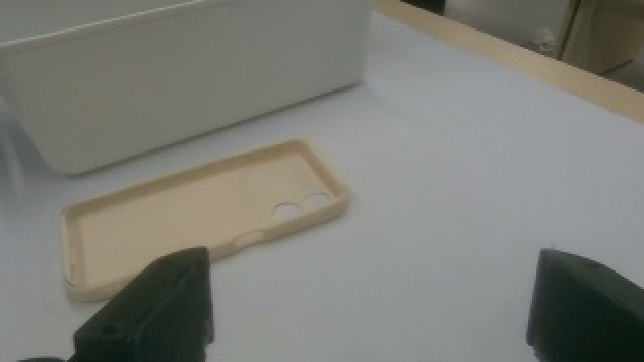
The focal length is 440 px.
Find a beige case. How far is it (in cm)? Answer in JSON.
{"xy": [196, 218], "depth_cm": 27.2}
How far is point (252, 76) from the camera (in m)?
0.327
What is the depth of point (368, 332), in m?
0.212
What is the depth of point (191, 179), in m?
0.298
